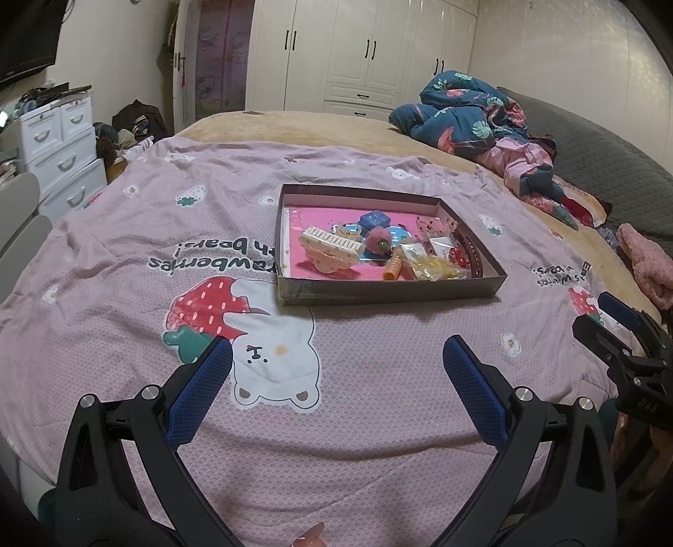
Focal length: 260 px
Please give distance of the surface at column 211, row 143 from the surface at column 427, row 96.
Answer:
1235 millimeters
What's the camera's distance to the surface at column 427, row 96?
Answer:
1190 millimeters
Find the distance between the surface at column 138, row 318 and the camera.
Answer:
200 millimeters
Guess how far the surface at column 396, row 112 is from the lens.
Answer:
1283 millimeters
